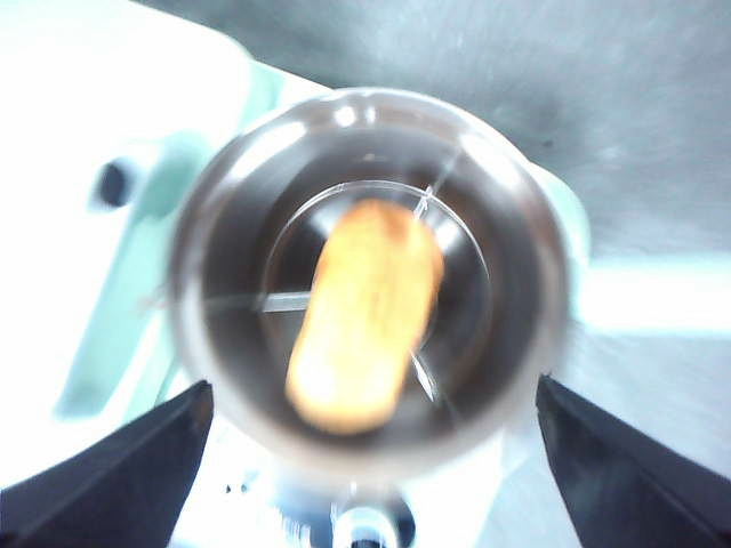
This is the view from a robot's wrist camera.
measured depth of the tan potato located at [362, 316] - 194 millimeters
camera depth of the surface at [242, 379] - 216 millimeters
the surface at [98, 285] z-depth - 218 millimeters
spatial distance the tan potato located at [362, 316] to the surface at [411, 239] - 37 millimeters
